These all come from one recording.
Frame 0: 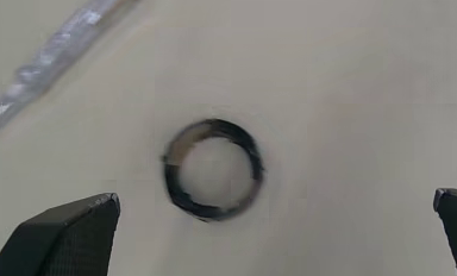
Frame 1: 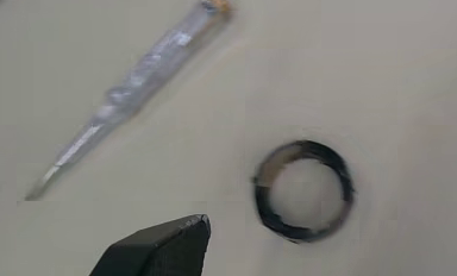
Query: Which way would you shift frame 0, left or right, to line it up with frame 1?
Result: Right
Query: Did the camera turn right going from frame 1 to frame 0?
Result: Yes
